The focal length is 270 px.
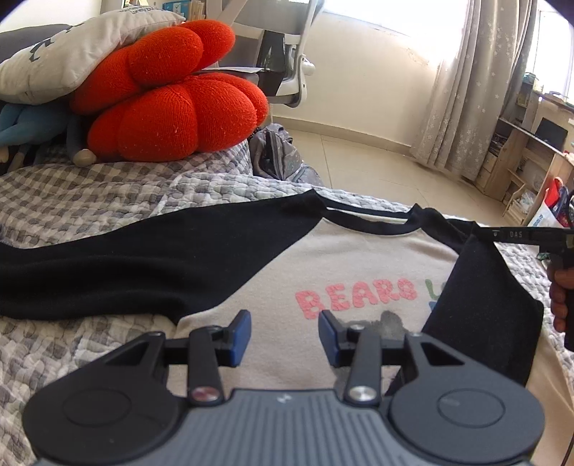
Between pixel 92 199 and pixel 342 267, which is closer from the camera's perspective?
pixel 342 267

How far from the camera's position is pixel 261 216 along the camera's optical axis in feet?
0.893

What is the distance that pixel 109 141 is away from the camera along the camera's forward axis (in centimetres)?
33.9

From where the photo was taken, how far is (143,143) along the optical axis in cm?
33.5

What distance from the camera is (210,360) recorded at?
74mm

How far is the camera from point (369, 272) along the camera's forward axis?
0.769 feet

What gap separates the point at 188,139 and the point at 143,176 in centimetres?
8.6

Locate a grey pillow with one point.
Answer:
(65, 54)

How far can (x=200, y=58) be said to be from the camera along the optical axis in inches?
14.46

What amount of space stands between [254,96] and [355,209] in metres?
0.302

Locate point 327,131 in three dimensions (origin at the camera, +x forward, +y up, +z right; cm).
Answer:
(201.0, 99.2, 35.9)

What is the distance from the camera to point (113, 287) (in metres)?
0.173

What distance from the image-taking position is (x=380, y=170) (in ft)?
5.421

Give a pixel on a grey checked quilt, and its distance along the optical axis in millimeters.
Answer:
[72, 194], 294 millimeters

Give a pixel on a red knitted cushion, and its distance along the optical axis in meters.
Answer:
(172, 97), 0.332 meters

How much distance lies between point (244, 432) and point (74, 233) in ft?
0.999

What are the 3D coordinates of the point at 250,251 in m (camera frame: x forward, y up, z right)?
(0.231, 0.001, -0.028)

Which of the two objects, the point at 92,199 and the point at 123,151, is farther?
the point at 123,151

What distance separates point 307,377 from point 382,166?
6.031 ft

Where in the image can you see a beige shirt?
(305, 258)

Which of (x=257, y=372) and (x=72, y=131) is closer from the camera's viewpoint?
(x=257, y=372)
